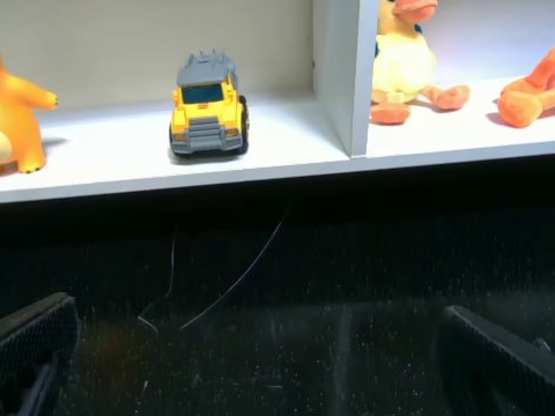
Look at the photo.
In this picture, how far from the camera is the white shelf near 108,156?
13.1 in
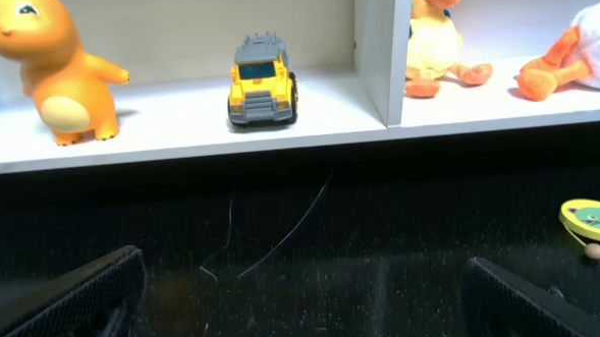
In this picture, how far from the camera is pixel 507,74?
15.9 in
